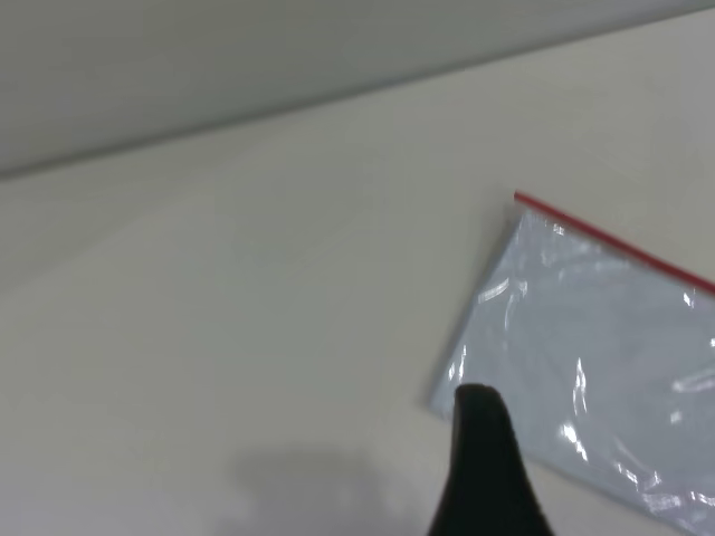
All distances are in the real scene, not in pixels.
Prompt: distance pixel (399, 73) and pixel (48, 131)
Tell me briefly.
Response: Best guess: 13.6 inches.

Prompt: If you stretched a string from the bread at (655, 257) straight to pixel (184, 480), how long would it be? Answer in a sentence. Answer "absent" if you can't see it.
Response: absent

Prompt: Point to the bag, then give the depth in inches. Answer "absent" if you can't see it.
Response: (593, 335), 25.9 inches

